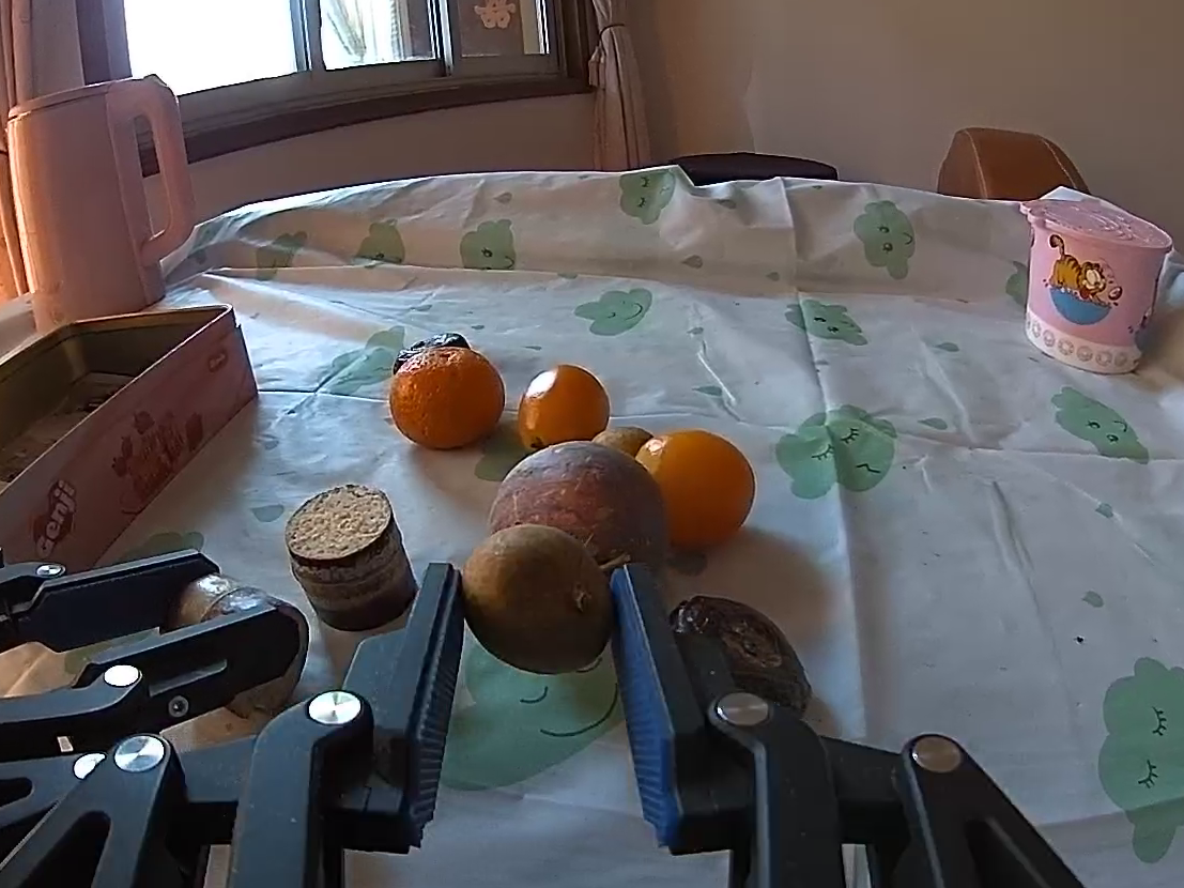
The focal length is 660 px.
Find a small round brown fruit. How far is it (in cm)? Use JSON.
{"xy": [537, 603], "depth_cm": 10.8}
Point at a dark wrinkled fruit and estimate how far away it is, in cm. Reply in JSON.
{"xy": [764, 662], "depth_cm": 13.2}
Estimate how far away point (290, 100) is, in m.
1.400
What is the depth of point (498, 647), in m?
0.110
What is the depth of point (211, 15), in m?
1.199
